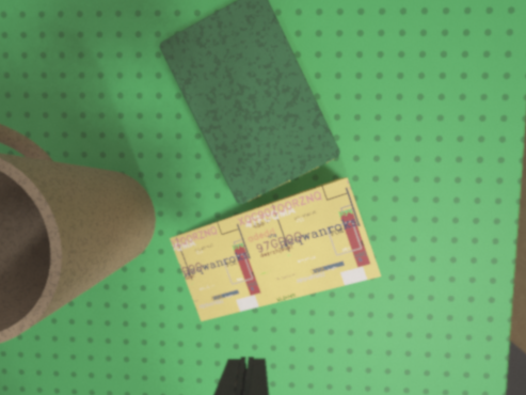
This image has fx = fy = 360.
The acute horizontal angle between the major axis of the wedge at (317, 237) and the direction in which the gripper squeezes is 20°.
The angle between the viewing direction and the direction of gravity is 8°.
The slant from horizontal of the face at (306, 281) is 13°.
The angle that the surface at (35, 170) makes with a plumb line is 4°.
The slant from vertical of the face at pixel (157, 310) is 90°.
